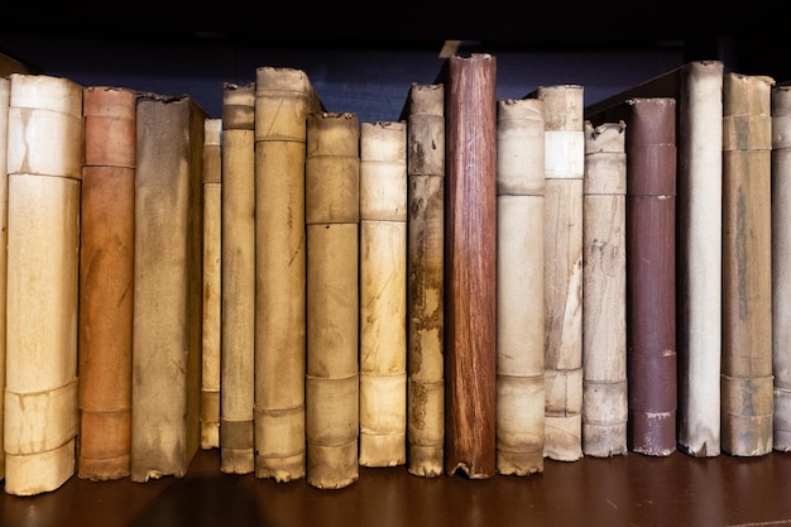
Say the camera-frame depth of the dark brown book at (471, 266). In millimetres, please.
566 mm
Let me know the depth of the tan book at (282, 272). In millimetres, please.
562 mm
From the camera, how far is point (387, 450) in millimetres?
585 mm
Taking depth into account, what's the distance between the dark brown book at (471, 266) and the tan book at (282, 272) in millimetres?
143 mm
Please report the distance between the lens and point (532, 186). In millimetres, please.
578 mm
